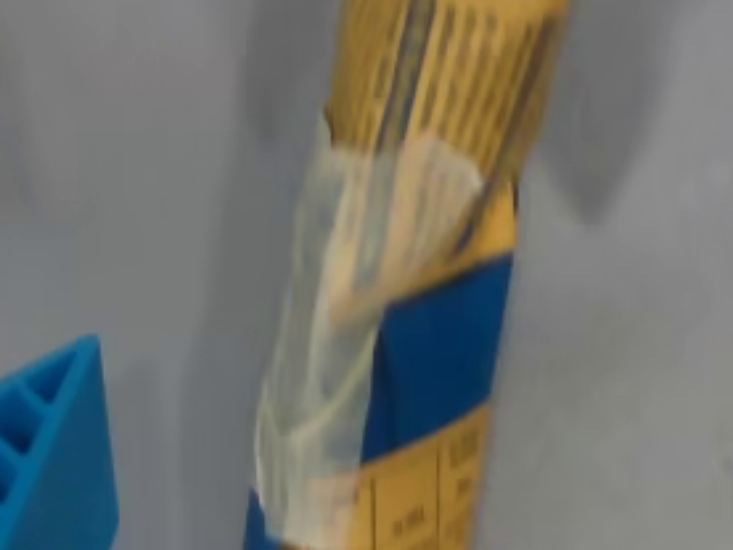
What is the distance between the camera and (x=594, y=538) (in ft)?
0.84

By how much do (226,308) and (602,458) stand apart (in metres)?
0.06

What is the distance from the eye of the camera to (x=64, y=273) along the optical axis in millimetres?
244

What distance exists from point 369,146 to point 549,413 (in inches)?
2.65

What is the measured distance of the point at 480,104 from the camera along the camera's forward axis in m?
0.20

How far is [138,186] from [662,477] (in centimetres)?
9.3

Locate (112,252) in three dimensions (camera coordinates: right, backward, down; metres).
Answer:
(-0.038, -0.243, -0.003)

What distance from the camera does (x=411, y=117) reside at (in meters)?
0.20

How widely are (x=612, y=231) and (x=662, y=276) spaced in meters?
0.01

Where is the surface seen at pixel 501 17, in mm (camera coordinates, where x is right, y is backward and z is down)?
(16, -193, -31)

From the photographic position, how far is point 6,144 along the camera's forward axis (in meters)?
0.24

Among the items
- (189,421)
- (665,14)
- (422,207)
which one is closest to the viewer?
(422,207)

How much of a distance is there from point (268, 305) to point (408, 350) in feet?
0.11

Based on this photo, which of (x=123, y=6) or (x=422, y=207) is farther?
(x=123, y=6)

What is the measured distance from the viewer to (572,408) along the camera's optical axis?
0.25 m

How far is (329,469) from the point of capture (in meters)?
0.21

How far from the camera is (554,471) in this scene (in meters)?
0.25

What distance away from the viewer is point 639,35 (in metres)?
0.23

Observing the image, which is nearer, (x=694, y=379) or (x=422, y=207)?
(x=422, y=207)

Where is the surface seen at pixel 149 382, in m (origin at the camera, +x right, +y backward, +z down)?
(-0.034, -0.249, 0.017)

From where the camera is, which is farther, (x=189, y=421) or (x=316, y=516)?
(x=189, y=421)

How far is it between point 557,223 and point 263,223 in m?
0.04

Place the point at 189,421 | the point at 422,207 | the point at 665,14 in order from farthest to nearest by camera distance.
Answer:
the point at 189,421
the point at 665,14
the point at 422,207
